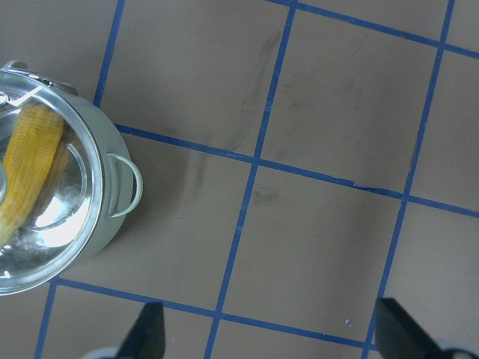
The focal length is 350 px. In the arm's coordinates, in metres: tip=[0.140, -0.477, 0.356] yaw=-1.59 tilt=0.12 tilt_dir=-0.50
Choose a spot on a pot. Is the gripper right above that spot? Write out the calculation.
Pot: pixel (67, 201)
Where the gripper would land: (237, 222)
Offset right in the picture ~ -0.211 m
Offset up in the picture ~ 0.039 m
Picture right, in the arm's axes = (cos(yaw), sin(yaw)) = (cos(-1.59), sin(-1.59)) = (-0.019, -1.000)
Picture up, in the arm's axes = (-sin(yaw), cos(yaw)) = (1.000, -0.019)
Move = offset right * picture right + offset up * picture up = -0.211 * (-0.019, -1.000) + 0.039 * (1.000, -0.019) = (0.043, 0.210) m
Target = tip + move = (0.140, -0.477) + (0.043, 0.210) = (0.183, -0.267) m
Length of the move = sqrt(0.043**2 + 0.210**2) = 0.214 m
Lined up (within 0.02 m)? 0.214 >= 0.02, so no
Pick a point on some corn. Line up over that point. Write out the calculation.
Corn: pixel (37, 132)
Where the gripper would land: (237, 222)
Offset right in the picture ~ -0.235 m
Offset up in the picture ~ 0.122 m
Picture right, in the arm's axes = (cos(yaw), sin(yaw)) = (cos(-1.59), sin(-1.59)) = (-0.019, -1.000)
Picture up, in the arm's axes = (-sin(yaw), cos(yaw)) = (1.000, -0.019)
Move = offset right * picture right + offset up * picture up = -0.235 * (-0.019, -1.000) + 0.122 * (1.000, -0.019) = (0.126, 0.233) m
Target = tip + move = (0.140, -0.477) + (0.126, 0.233) = (0.266, -0.244) m
Length of the move = sqrt(0.126**2 + 0.233**2) = 0.265 m
Lined up to begin with (within 0.02 m)? 0.265 >= 0.02, so no
